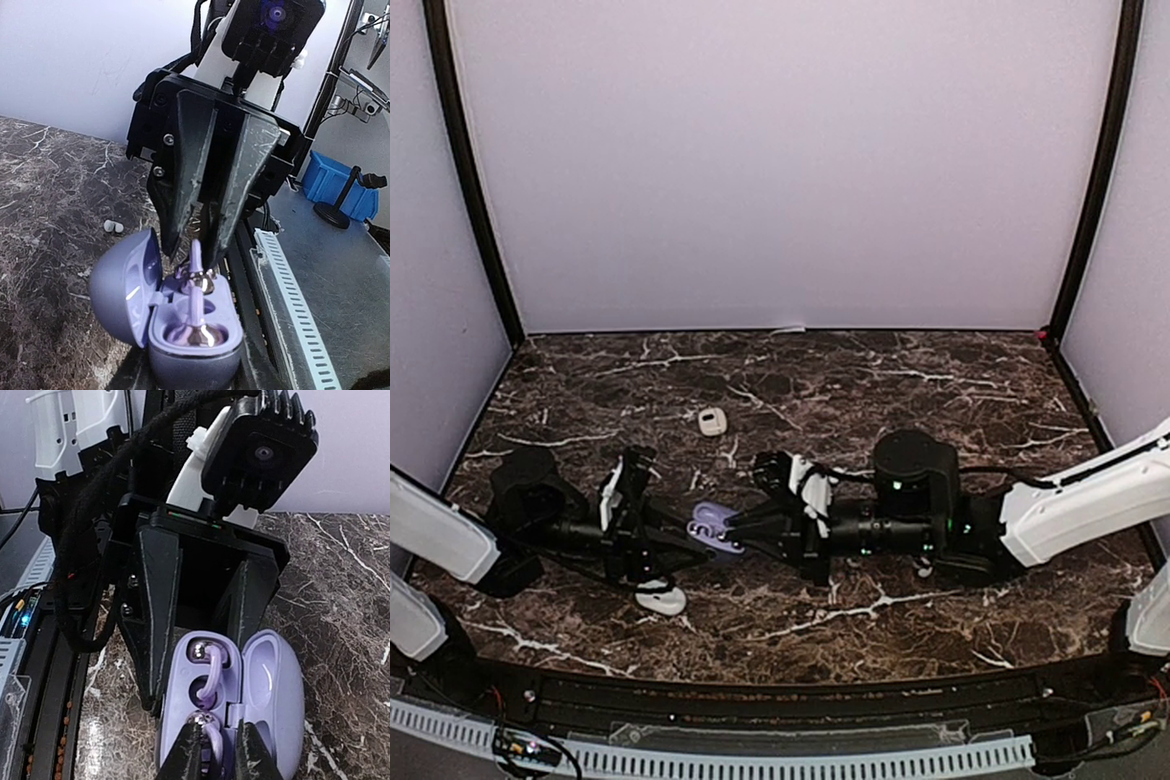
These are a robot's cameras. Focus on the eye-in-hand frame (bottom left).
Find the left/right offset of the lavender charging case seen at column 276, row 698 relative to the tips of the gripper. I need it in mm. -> 19 mm to the right
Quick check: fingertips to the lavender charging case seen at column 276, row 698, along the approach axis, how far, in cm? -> 1.0 cm
